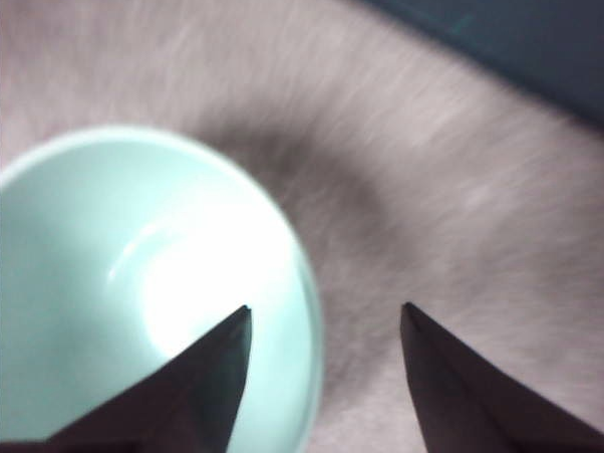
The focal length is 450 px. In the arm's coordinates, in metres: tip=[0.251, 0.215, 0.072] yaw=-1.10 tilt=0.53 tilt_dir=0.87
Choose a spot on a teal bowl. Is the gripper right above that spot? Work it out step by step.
Teal bowl: pixel (136, 236)
Spot straight below the gripper: (354, 304)
Error right in the image ~ -0.081 m
Error up in the image ~ 0.024 m
Image right, in the arm's axes = (cos(yaw), sin(yaw)) = (cos(-1.10), sin(-1.10)) = (0.454, -0.891)
Image up, in the arm's axes = (-sin(yaw), cos(yaw)) = (0.891, 0.454)
Move = error right * image right + error up * image up = -0.081 * (0.454, -0.891) + 0.024 * (0.891, 0.454) = (-0.015, 0.083) m
Target = tip + move = (0.251, 0.215) + (-0.015, 0.083) = (0.236, 0.298) m
Length of the move = sqrt((-0.015)**2 + 0.083**2) = 0.084 m
Lined up (within 0.02 m)? 0.084 >= 0.02, so no
